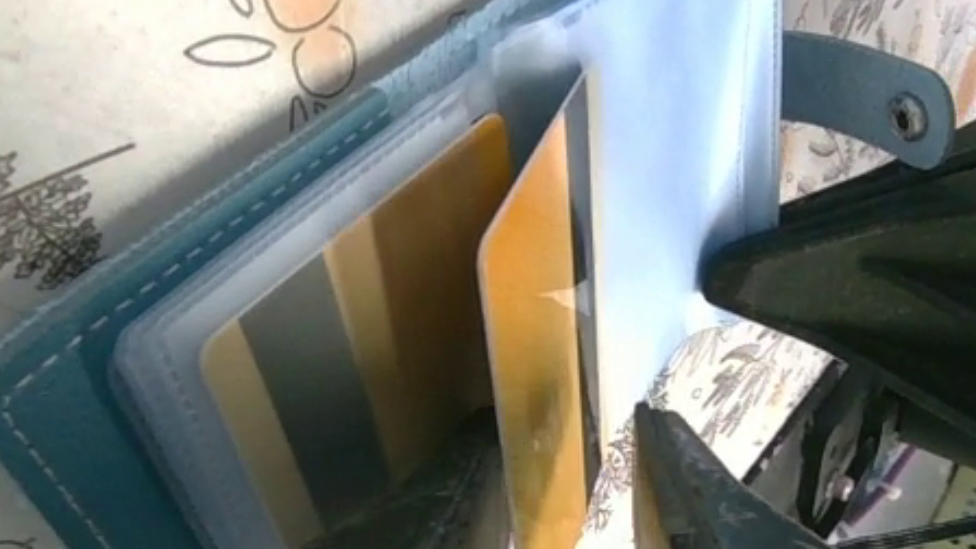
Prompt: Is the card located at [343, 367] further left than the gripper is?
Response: yes

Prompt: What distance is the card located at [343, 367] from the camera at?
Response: approximately 0.114 m

